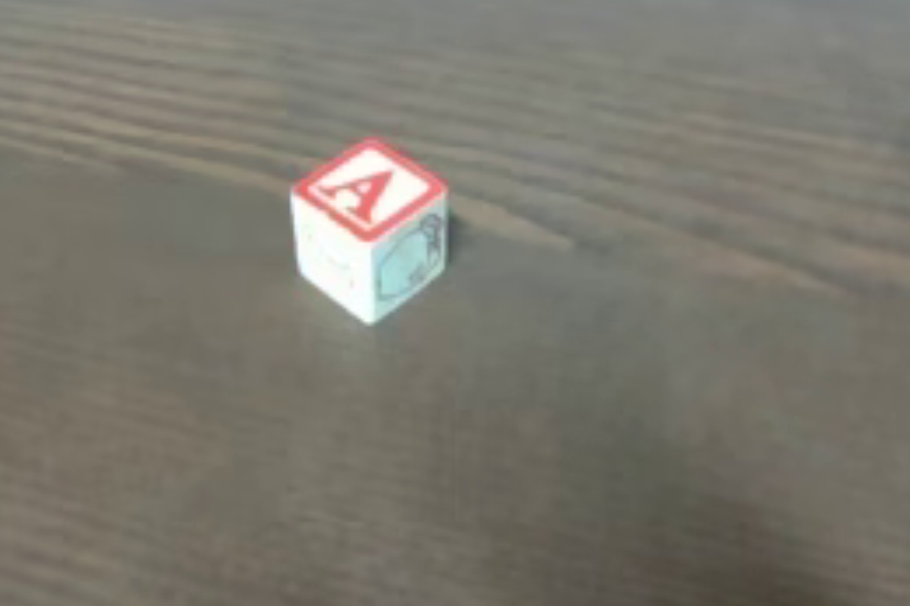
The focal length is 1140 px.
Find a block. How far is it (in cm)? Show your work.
Location: (372, 197)
Edge pixels: (314, 282), (426, 170)
Size in pixels = sqrt((426 - 314)**2 + (282 - 170)**2) = 158 px
True size ~ 4.2 cm
Depth = focal length * true size / size in pixels = 1140 * 4.2 / 158 = 30.3 cm
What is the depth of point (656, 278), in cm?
31.0
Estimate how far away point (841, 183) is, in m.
0.336
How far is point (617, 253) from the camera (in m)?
0.317
